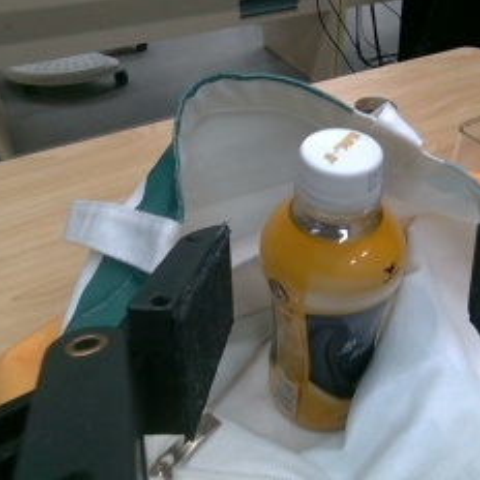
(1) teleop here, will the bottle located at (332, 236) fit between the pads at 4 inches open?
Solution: yes
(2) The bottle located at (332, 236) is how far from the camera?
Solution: 16.3 centimetres
